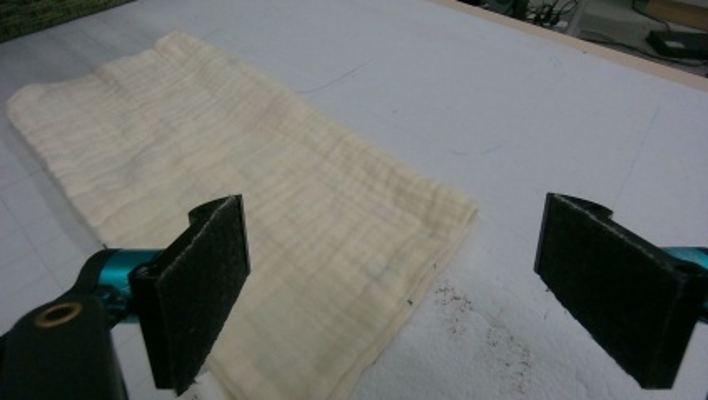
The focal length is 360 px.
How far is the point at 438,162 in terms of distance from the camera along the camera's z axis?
22.7 centimetres

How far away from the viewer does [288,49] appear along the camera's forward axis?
0.319 meters

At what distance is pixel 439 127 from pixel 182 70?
0.211 m

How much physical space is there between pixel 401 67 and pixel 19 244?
0.275 m

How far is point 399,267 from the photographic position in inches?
6.96

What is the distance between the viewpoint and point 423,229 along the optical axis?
0.192m

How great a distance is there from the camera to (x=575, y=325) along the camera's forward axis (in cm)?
15.9

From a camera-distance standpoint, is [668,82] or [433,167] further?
[668,82]

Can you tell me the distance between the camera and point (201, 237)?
76 millimetres

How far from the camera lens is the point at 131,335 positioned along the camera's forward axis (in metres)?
0.152

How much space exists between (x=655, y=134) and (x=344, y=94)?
0.219 m

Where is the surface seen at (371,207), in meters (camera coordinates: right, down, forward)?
(0.010, 0.004, 0.202)

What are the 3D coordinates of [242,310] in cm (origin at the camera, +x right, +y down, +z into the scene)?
(-4.9, 5.0, 16.1)

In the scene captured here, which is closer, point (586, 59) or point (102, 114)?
point (102, 114)

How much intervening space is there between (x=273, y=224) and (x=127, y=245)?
73 mm

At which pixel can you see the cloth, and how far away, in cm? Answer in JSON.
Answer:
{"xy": [251, 167], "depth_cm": 22.1}

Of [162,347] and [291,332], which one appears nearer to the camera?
[162,347]

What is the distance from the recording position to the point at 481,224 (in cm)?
19.5
